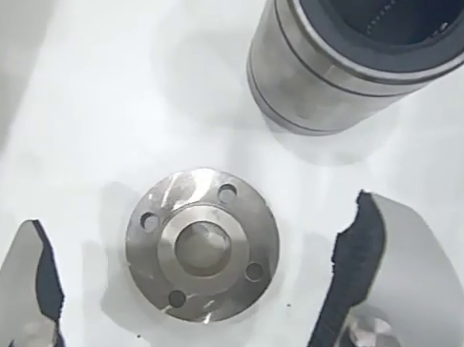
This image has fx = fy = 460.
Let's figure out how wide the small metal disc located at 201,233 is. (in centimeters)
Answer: About 5.7 cm.
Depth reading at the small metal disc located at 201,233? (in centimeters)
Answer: About 17.1 cm.
